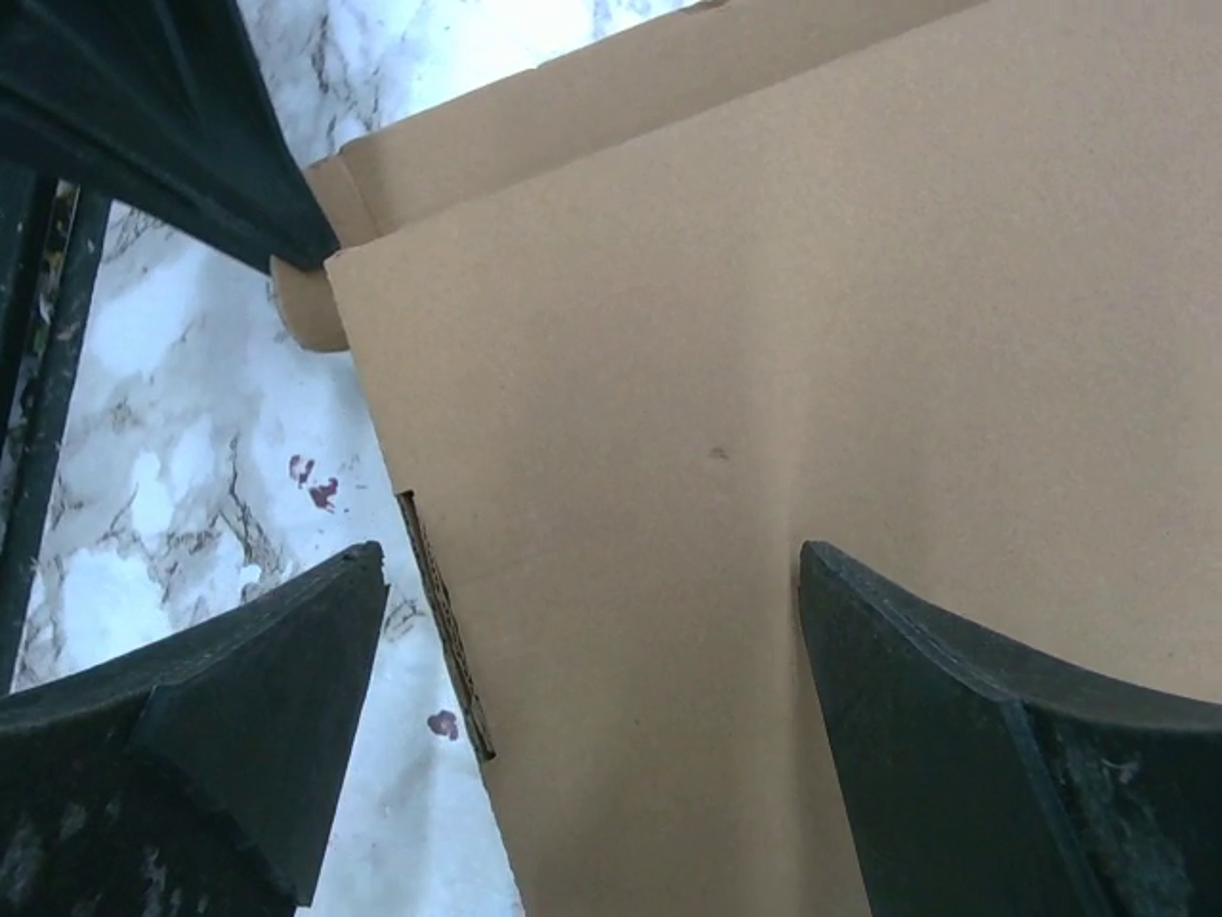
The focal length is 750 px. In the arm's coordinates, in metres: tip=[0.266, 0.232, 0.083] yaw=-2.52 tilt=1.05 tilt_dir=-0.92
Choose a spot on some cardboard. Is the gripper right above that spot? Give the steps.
Cardboard: pixel (884, 306)
Spot straight below the gripper: (589, 563)
Gap right in the picture ≈ 0.062 m
Gap up in the picture ≈ 0.051 m
Picture right, in the arm's axes = (cos(yaw), sin(yaw)) = (cos(-2.52), sin(-2.52)) = (-0.813, -0.582)
Picture up, in the arm's axes = (-sin(yaw), cos(yaw)) = (0.582, -0.813)
Move = gap right * picture right + gap up * picture up = 0.062 * (-0.813, -0.582) + 0.051 * (0.582, -0.813) = (-0.021, -0.078) m
New position = tip + move = (0.266, 0.232) + (-0.021, -0.078) = (0.245, 0.154) m
Distance to move = sqrt((-0.021)^2 + (-0.078)^2) = 0.081 m
Lined up (within 0.02 m)? 0.081 >= 0.02, so no
